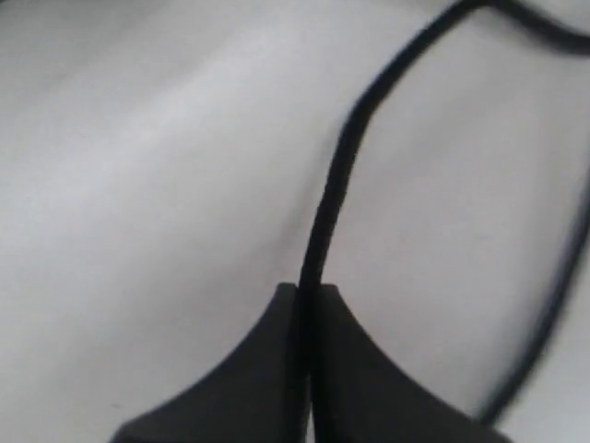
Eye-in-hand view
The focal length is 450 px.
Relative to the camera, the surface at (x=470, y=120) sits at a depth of 16.6 cm.
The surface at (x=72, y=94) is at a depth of 14.3 cm.
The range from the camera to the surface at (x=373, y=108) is 15.9 cm.
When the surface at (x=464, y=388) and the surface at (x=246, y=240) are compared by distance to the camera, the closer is the surface at (x=246, y=240).
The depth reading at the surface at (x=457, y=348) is 18.0 cm.
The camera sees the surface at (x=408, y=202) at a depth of 16.7 cm.
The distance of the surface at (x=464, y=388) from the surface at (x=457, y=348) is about 1.8 cm.
